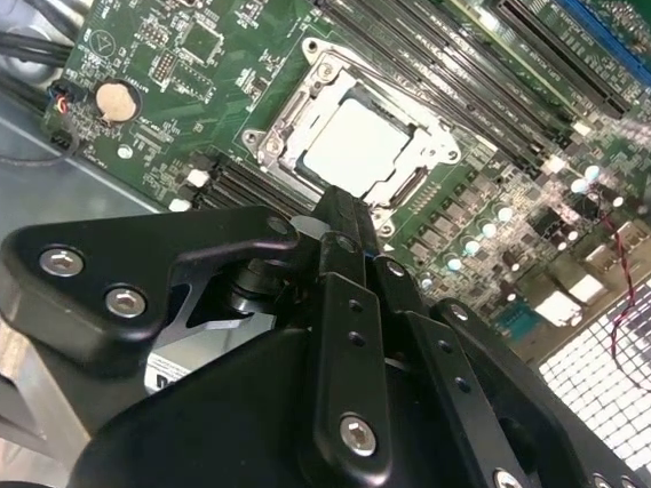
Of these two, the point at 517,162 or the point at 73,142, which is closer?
the point at 73,142

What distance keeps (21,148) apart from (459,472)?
0.811 feet

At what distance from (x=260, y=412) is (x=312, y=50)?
0.197m

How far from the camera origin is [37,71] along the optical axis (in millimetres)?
237

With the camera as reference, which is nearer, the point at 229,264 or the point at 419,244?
the point at 229,264

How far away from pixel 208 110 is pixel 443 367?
19.5 centimetres

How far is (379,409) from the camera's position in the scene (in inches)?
2.75

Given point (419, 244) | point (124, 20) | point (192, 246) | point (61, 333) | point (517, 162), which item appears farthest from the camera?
point (419, 244)

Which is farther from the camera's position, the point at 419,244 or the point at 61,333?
the point at 419,244

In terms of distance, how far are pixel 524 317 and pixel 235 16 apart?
246mm

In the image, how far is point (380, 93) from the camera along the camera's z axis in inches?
9.09

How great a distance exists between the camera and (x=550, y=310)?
26.6 cm

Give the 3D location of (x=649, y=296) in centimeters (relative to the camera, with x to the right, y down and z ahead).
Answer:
(17.0, 2.8, 24.2)

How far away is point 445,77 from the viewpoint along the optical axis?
22.8cm

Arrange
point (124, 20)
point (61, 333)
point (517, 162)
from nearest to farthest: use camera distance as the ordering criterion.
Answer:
point (61, 333)
point (124, 20)
point (517, 162)

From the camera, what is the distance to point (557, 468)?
0.085m

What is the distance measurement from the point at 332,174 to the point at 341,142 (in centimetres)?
1.8

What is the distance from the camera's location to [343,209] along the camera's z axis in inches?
5.93

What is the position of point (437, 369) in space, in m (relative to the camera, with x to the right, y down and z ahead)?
(0.021, 0.023, 0.085)

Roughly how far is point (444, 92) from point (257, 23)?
100mm

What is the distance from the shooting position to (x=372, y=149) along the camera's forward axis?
0.239 meters

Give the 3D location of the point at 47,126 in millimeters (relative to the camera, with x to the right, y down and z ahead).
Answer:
(-150, -63, 236)

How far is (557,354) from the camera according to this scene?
0.270m
